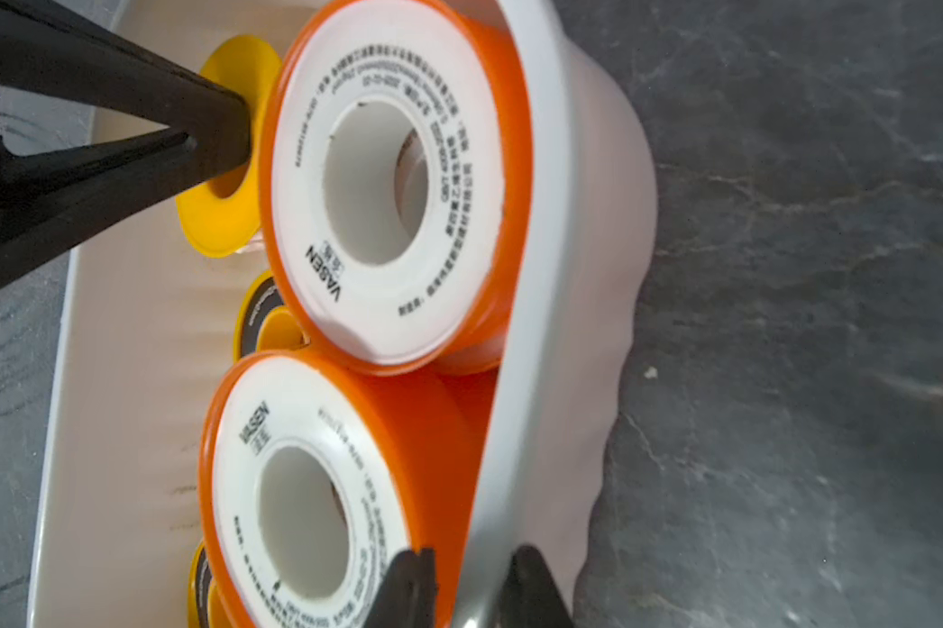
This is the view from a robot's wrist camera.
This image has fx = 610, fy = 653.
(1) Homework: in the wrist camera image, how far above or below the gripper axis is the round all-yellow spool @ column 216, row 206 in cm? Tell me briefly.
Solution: Move 1.9 cm up.
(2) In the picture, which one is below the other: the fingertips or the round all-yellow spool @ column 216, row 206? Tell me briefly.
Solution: In the picture, the fingertips are below the round all-yellow spool @ column 216, row 206.
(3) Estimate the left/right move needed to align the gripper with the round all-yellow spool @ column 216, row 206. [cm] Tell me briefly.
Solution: Just about 7.0 cm to the left.
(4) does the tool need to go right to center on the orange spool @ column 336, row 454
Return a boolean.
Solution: False
